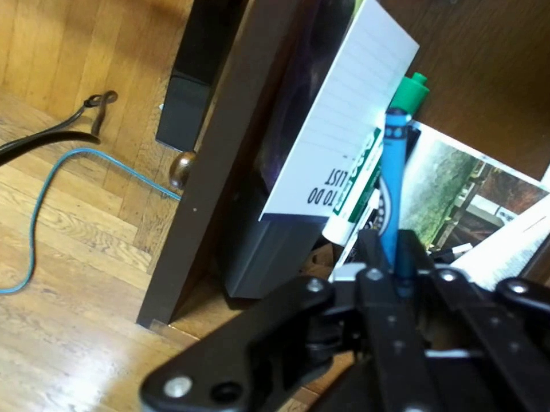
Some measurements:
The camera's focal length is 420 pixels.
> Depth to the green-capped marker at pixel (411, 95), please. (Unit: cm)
25.1 centimetres
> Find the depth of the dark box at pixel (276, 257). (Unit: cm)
28.9 centimetres
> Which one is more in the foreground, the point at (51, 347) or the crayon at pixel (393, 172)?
The crayon at pixel (393, 172)
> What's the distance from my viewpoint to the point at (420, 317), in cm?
13.1 centimetres
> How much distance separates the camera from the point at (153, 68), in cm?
85.5 centimetres
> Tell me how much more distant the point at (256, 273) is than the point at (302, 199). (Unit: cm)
3.9 centimetres
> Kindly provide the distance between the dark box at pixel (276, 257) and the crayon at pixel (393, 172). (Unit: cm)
15.2 centimetres
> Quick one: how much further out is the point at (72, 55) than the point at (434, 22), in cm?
63.6 centimetres
